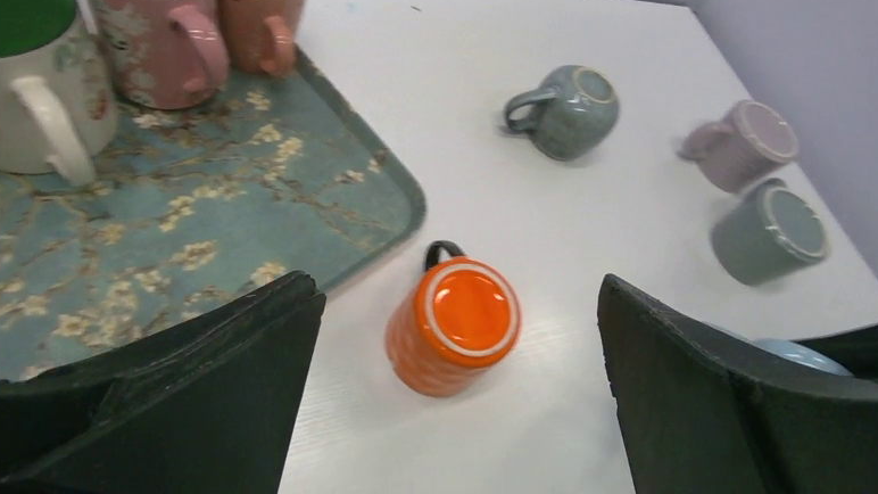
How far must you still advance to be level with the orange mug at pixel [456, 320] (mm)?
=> 85 millimeters
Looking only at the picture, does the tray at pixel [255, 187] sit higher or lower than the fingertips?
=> higher
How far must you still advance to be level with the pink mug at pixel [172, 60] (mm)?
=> 251 millimeters
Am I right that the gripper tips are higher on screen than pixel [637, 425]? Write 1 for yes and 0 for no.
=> 1
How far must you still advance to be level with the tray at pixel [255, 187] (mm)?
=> 207 millimeters
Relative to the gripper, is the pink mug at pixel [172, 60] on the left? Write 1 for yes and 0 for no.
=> 1
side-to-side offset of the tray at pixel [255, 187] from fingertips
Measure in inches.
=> 7.2 inches left
